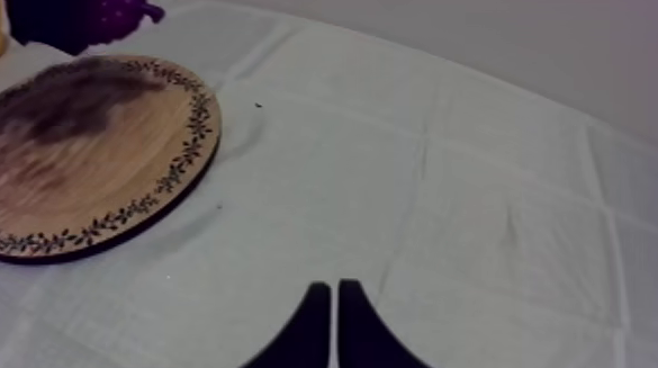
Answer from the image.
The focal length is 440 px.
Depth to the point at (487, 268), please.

Maybe 33.6cm.

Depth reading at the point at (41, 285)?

I'd estimate 24.8cm.

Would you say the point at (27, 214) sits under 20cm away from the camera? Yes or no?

no

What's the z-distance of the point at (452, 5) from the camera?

53.1cm or so.

